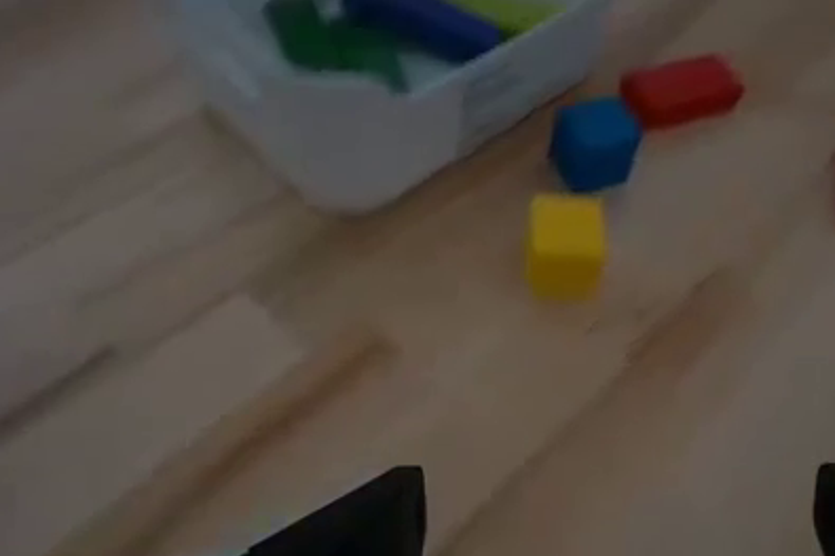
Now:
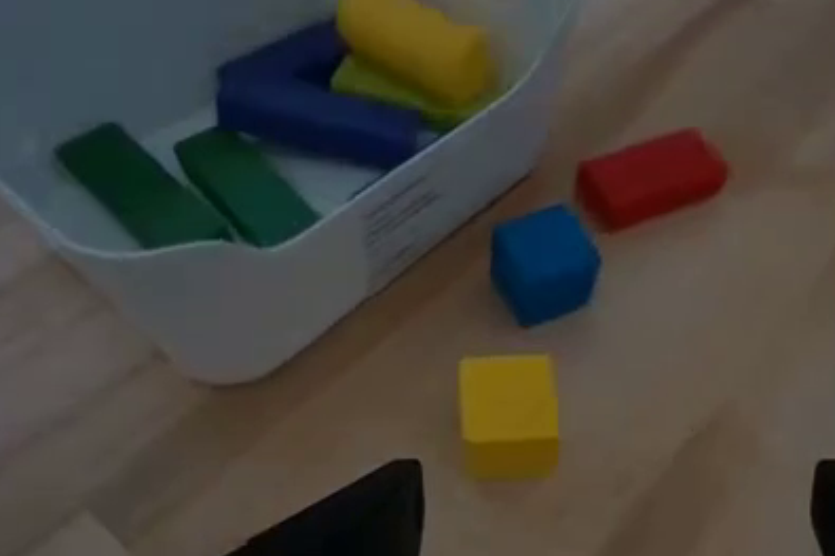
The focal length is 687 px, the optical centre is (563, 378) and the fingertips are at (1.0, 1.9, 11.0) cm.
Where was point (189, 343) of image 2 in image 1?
[329, 170]
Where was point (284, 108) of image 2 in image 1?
[400, 5]
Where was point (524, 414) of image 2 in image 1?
[581, 239]
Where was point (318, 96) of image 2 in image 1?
out of view
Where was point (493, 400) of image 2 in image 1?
[557, 226]
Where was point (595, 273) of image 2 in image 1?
[633, 156]
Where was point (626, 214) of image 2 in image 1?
[660, 116]
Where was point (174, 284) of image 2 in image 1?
[324, 112]
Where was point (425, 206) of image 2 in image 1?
[509, 87]
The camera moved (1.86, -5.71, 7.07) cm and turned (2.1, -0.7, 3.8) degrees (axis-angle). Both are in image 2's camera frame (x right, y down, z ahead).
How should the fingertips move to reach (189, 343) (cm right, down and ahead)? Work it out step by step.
In image 1: (329, 170)
Lens distortion: small
Corrected for the turn = (329, 170) rotated by (-2.1, 0.7, -3.8) degrees = (328, 213)
Parallax in x = 328 − 189 = 139 px
Pixels from centre = 328 − 563 = -235 px
Depth = (focal length × move right − pixels from centre × move ahead) ÷ parallax = (687 × 1.86 − (-235) × 7.07) ÷ 139 = (1277.82 − (-1661.45)) ÷ 139 = 2939.27 ÷ 139 = 21.1 cm
Right of the camera ≈ -11.6 cm
Down from the camera ≈ -1.1 cm
Offset = (right, down, depth) − fingertips = (-11.6, -1.1, 21.1) − (1.0, 1.9, 11.0) = (-12.6, -3.0, 10.1) cm
If I closed now, would that point be between the fingertips? no
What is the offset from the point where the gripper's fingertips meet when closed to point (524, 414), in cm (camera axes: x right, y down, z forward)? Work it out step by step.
In image 1: (581, 239)
Lens distortion: small
Corrected for the turn = (581, 239) rotated by (-2.1, 0.7, -3.8) degrees = (581, 264)
Parallax in y = 264 − 414 = -150 px
Pixels from centre = 264 − 378 = -114 px
Depth = (focal length × move down − pixels from centre × move ahead) ÷ parallax = (687 × (-5.71) − (-114) × 7.07) ÷ (-150) = (-3922.77 − (-805.98)) ÷ (-150) = -3116.79 ÷ (-150) = 20.8 cm
Right of the camera = (x − centre x) × depth ÷ focal length = (524 − 563) × 20.8 ÷ 687 = -1.2 cm
Down from the camera = (y − centre y) × depth ÷ focal length = (414 − 378) × 20.8 ÷ 687 = 1.1 cm
Offset = (right, down, depth) − fingertips = (-1.2, 1.1, 20.8) − (1.0, 1.9, 11.0) = (-2.2, -0.8, 9.8) cm
If I closed now, would that point be between the fingertips? no
